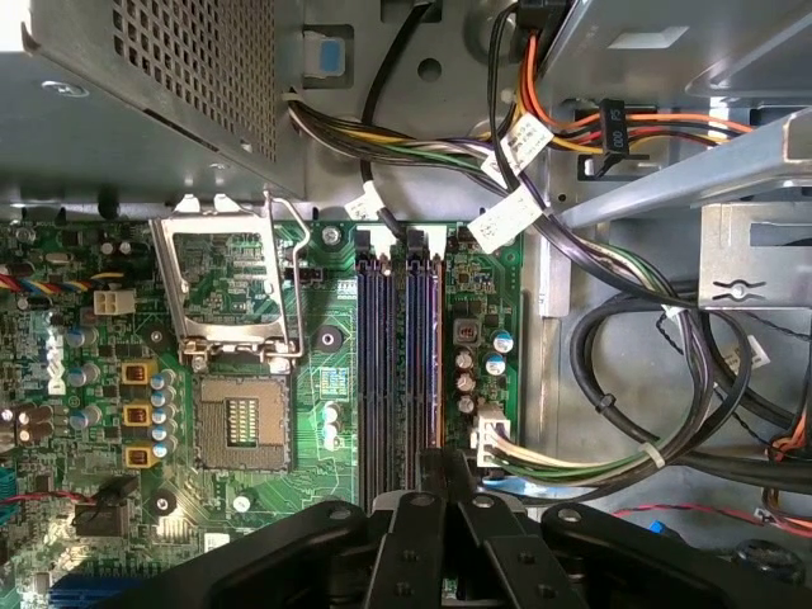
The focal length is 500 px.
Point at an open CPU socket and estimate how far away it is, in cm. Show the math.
Position in the image: (242, 433)
Opposite edges: (241, 378), (241, 470)
Apparent size = 470 - 378 = 92 px
Real size ≈ 4.0 cm
Distance from the camera = focal length × real size / apparent size = 500 × 4.0 / 92 = 21.7 cm
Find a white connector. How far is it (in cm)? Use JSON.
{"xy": [489, 438], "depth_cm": 19.0}
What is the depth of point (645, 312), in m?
0.22
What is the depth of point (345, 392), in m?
0.22
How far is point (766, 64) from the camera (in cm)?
16.4
